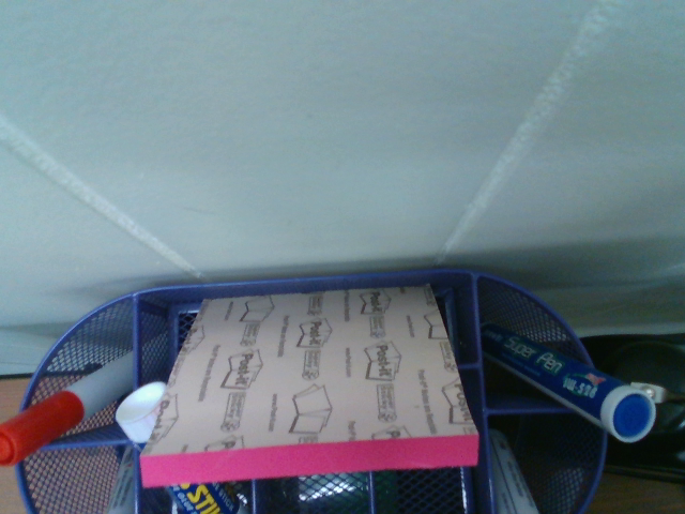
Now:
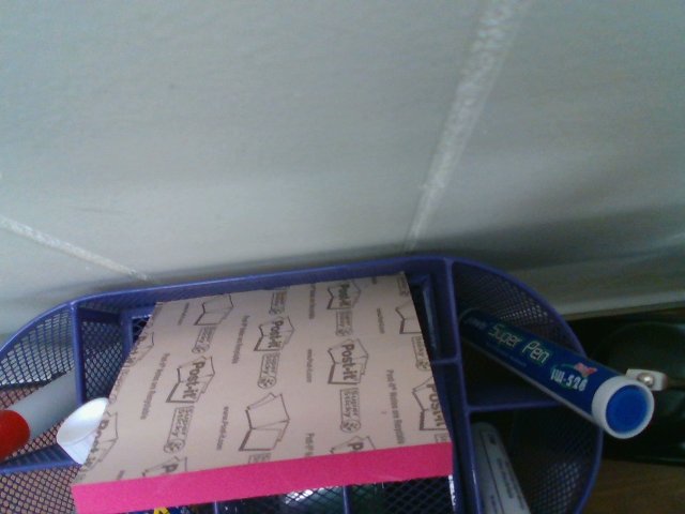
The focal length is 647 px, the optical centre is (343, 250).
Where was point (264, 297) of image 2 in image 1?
[302, 299]
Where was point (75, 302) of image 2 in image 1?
[137, 294]
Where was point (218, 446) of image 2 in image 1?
[270, 427]
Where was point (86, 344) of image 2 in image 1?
[142, 332]
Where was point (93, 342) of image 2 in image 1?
[147, 331]
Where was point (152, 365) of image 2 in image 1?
[205, 354]
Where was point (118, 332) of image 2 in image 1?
[165, 325]
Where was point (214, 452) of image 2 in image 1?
[267, 433]
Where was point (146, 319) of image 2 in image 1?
[192, 314]
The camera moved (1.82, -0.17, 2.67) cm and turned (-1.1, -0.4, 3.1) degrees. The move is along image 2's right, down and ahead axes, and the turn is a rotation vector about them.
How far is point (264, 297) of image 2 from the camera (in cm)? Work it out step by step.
Same point in image 1: (302, 299)
Lens distortion: small
Without the rotation = (302, 299) rotated by (1.1, 0.4, -3.1) degrees = (309, 289)
Parallax in x = 309 − 264 = 45 px
Pixels from centre = 309 − 343 = -34 px
Depth = (focal length × move right − pixels from centre × move ahead) / parallax = (647 × 1.82 − (-34) × 2.67) / 45 = (1177.54 − (-90.78)) / 45 = 1268.32 / 45 = 28.2 cm
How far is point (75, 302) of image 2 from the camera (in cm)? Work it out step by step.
Same point in image 1: (137, 294)
Lens distortion: small
Without the rotation = (137, 294) rotated by (1.1, 0.4, -3.1) degrees = (145, 292)
Parallax in x = 145 − 75 = 70 px
Pixels from centre = 145 − 343 = -198 px
Depth = (focal length × move right − pixels from centre × move ahead) / parallax = (647 × 1.82 − (-198) × 2.67) / 70 = (1177.54 − (-528.66)) / 70 = 1706.2 / 70 = 24.4 cm
